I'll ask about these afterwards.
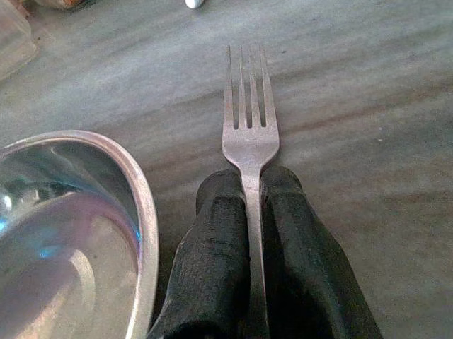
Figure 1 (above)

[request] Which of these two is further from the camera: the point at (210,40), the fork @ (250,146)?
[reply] the point at (210,40)
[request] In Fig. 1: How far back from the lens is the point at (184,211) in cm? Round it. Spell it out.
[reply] eleven centimetres
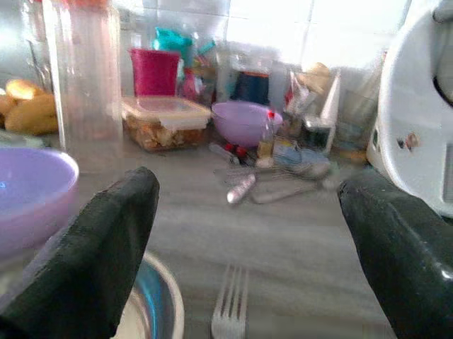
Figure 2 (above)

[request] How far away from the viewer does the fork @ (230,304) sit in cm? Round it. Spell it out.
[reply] twenty-one centimetres
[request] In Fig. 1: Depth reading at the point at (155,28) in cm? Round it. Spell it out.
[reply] twenty-one centimetres
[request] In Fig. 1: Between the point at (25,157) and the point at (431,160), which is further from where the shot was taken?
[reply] the point at (25,157)
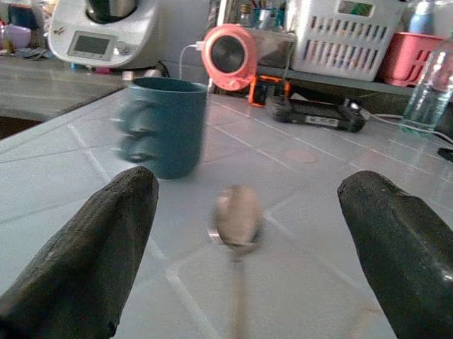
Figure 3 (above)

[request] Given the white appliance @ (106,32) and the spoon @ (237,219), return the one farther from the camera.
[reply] the white appliance
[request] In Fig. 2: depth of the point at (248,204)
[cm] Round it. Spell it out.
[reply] thirty-six centimetres
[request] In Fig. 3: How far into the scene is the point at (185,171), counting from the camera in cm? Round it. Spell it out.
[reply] twenty-nine centimetres
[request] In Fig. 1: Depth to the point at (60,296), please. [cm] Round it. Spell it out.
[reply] eleven centimetres
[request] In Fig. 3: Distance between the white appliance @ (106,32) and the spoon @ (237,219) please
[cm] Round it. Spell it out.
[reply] seventy-nine centimetres
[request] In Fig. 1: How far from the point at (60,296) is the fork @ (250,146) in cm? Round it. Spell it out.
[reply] nine centimetres
